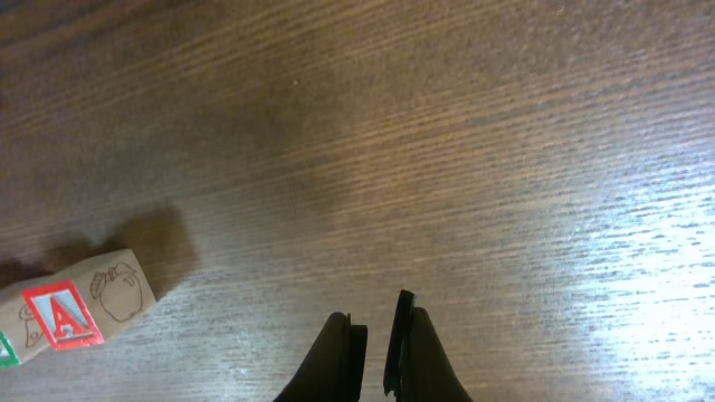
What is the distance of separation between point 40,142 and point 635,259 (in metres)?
0.25

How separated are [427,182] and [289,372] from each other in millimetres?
112

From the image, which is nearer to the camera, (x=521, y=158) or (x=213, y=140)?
(x=521, y=158)

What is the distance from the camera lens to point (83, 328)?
148 millimetres

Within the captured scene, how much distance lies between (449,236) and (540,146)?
44 mm

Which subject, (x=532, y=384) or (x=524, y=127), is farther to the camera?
(x=532, y=384)

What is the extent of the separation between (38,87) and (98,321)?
0.10m

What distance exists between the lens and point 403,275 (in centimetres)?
14.5

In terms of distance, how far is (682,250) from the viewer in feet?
0.40

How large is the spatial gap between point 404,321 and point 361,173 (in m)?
0.07

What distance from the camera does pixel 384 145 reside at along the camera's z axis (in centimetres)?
13.2

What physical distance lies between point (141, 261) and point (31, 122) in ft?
0.26

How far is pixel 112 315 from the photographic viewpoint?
15.3 cm

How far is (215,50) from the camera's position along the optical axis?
135 mm

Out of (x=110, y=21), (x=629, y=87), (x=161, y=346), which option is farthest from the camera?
(x=161, y=346)

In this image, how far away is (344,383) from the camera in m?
0.07

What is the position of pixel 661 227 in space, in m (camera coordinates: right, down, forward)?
(0.103, 0.009, 0.121)

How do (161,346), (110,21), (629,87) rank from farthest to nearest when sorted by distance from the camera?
1. (161,346)
2. (110,21)
3. (629,87)

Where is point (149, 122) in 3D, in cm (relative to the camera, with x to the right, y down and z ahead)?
(-8.5, -3.2, 14.9)

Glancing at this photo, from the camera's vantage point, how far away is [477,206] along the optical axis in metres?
0.13

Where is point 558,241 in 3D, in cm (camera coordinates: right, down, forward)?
(7.3, 1.5, 12.9)

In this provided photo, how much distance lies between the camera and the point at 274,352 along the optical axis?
0.17 meters
